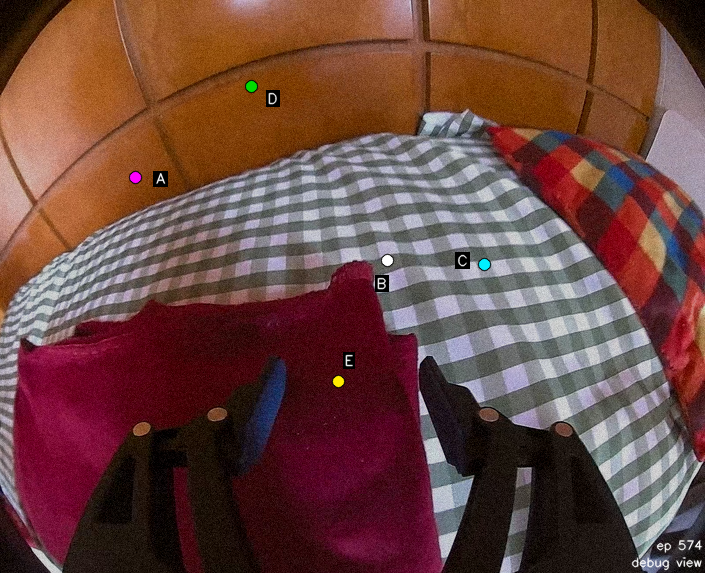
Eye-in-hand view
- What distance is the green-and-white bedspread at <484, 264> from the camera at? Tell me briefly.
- Roughly 19 cm from the viewpoint.
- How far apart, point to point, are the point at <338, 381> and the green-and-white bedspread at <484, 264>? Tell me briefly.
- It's about 14 cm.
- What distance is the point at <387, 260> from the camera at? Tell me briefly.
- 20 cm.
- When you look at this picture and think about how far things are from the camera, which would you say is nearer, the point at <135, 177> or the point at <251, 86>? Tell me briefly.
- The point at <251, 86>, I think.
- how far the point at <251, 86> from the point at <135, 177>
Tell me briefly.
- About 24 cm.
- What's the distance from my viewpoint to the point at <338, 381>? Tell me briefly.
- Maybe 12 cm.
